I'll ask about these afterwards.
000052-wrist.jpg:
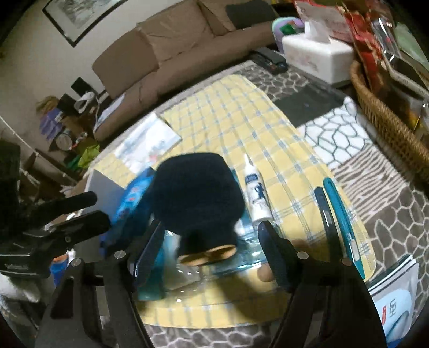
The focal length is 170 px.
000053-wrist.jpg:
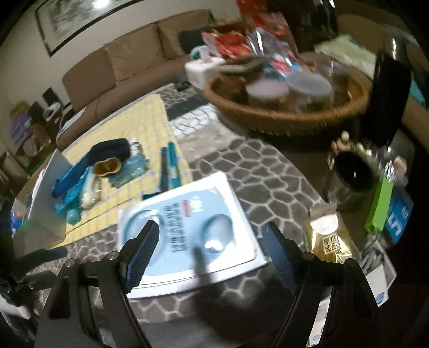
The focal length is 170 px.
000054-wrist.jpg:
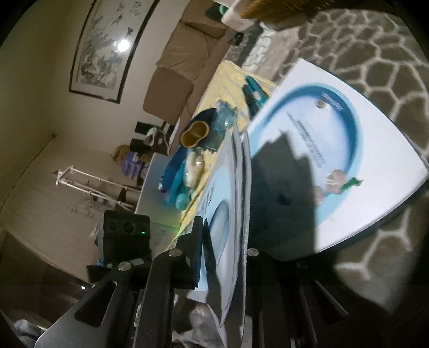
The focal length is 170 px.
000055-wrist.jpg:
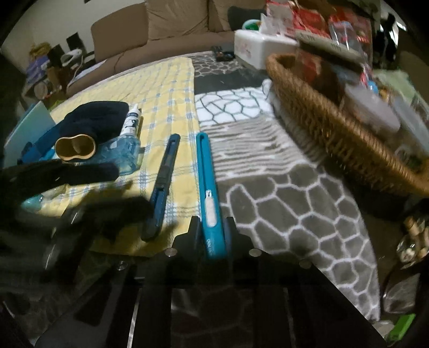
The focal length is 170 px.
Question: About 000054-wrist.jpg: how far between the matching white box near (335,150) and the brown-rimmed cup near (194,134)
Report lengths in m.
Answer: 0.261

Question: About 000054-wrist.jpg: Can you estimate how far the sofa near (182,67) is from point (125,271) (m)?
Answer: 1.716

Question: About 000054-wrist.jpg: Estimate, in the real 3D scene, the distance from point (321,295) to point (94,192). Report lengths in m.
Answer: 1.808

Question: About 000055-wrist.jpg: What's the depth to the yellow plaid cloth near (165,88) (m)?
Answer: 0.282

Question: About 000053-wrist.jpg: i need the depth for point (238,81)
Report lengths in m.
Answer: 0.372

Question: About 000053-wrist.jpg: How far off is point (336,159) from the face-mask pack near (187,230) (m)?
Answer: 0.204

